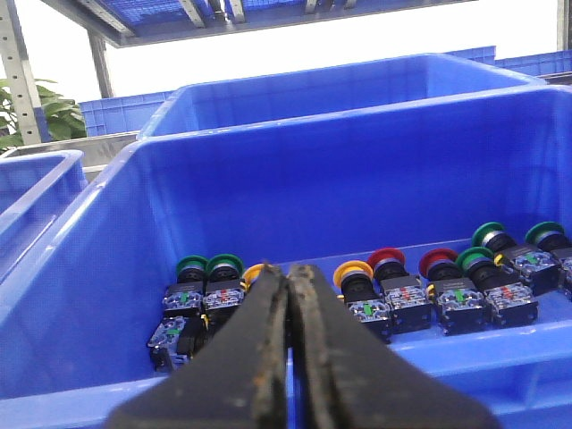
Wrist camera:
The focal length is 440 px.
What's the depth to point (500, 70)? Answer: 53.0 centimeters
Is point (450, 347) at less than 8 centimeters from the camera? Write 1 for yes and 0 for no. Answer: 0
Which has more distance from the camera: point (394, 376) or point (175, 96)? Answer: point (175, 96)
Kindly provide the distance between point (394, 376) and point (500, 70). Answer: 55.2 centimeters
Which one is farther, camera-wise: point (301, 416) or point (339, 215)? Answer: point (339, 215)
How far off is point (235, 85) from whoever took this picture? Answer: 72.1 centimeters
